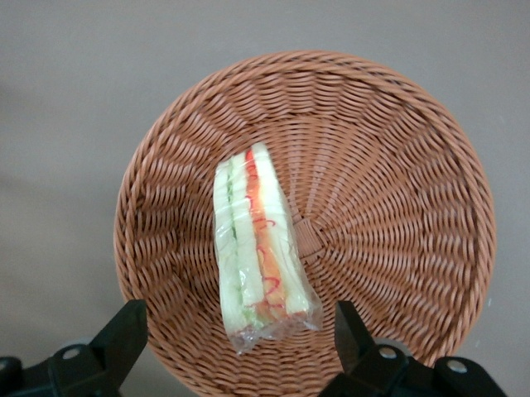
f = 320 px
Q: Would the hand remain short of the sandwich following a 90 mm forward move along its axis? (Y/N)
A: N
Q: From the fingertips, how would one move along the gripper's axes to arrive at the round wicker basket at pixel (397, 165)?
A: right 128 mm, up 64 mm, forward 130 mm
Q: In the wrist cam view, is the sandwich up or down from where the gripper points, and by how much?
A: up 18 mm
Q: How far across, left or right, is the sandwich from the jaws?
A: right 7 mm
